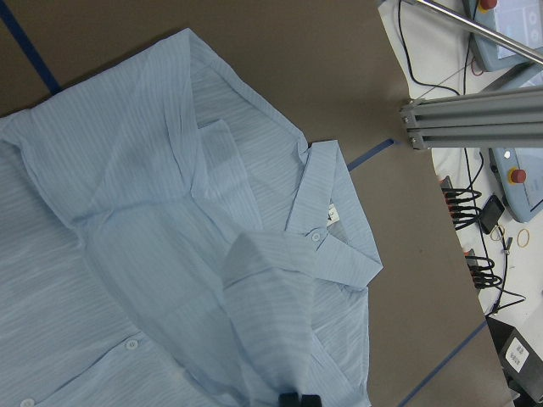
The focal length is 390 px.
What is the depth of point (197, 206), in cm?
44.3
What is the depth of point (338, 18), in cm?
49.8
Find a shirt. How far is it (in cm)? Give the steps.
Location: (189, 195)
Edges: (5, 218), (365, 218)
Span in pixels = 365 − 5 = 360 px
Real span ≈ 42.4 cm
Depth = focal length × real span ÷ span in pixels = 390 × 42.4 ÷ 360 = 45.9 cm
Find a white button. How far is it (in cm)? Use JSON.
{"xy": [131, 345], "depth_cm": 43.0}
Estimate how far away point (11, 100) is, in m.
0.356
